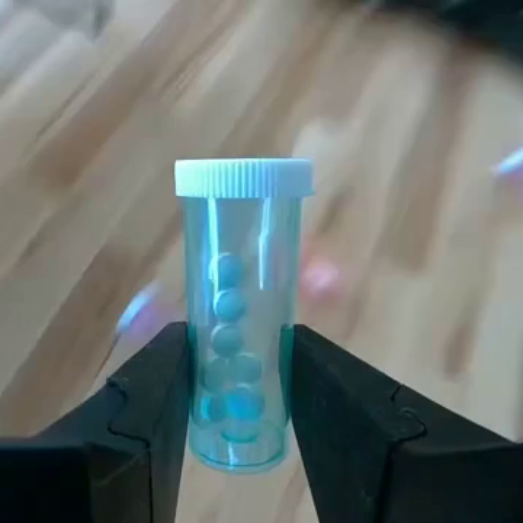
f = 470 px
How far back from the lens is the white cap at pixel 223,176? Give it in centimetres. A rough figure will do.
9 cm
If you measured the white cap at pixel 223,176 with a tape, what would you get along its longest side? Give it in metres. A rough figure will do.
0.03 m
